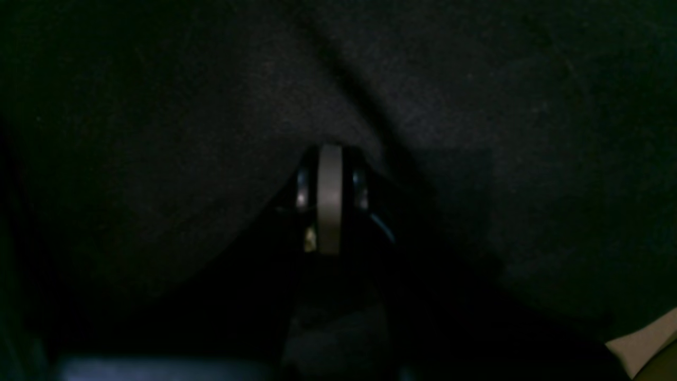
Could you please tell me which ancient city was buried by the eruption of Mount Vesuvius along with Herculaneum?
Pompeii
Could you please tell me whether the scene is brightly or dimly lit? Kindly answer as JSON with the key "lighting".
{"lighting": "dim"}
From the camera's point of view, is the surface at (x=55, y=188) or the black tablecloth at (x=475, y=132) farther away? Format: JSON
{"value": "surface at (x=55, y=188)"}
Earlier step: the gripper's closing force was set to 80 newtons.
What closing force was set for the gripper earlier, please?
80 newtons
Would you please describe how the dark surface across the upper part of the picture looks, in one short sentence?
It is mostly plain and dark, with a faintly grainy texture and a darker diagonal band.
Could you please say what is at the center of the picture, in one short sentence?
It is a narrow, upright, pale grey strip between dark parts, though exactly what it is isn't clear.
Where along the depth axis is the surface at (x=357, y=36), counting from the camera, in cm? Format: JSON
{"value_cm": 9.4}
